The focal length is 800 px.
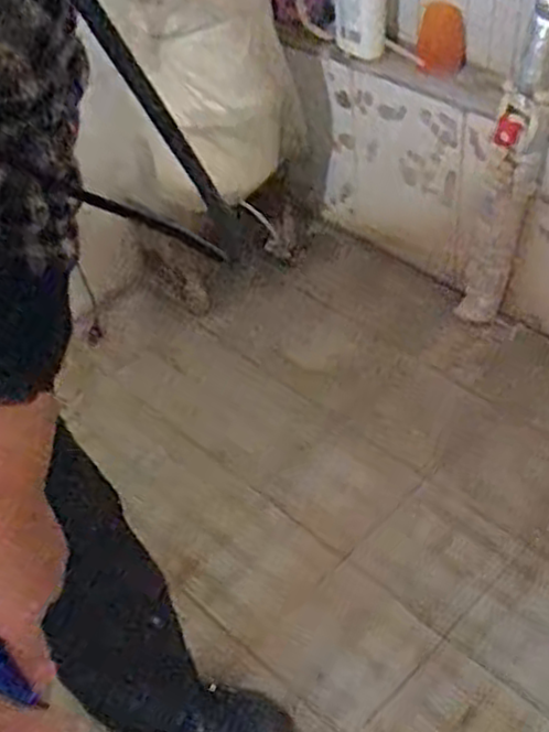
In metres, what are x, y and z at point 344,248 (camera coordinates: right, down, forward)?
(0.151, -0.238, 1.705)

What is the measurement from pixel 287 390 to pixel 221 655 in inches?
20.69

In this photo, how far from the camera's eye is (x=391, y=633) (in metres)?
1.099

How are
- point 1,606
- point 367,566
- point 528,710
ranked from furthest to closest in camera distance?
point 367,566 > point 528,710 > point 1,606

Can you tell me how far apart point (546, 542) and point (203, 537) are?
1.760ft

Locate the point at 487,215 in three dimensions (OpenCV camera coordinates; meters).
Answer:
(0.373, -0.257, 1.395)

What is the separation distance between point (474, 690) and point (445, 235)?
0.846m

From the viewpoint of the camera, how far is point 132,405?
149.2 cm

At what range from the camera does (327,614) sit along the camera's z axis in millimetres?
1135

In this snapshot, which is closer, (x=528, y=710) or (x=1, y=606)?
(x=1, y=606)

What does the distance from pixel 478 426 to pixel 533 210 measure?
372mm

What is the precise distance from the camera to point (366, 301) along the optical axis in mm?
1607

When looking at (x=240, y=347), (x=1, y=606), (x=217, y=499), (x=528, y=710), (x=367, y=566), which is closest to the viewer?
(x=1, y=606)

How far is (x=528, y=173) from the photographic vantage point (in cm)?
127.4

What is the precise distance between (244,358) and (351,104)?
1.646ft

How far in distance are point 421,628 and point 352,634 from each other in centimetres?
10.1

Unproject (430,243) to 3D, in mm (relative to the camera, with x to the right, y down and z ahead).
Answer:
(303, -231, 1550)

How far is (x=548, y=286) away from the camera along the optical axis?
4.596 ft

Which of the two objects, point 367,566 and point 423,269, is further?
point 423,269

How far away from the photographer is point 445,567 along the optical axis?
45.64 inches

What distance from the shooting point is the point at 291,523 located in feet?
4.106

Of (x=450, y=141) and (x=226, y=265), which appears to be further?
(x=226, y=265)

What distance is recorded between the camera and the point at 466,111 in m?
1.349
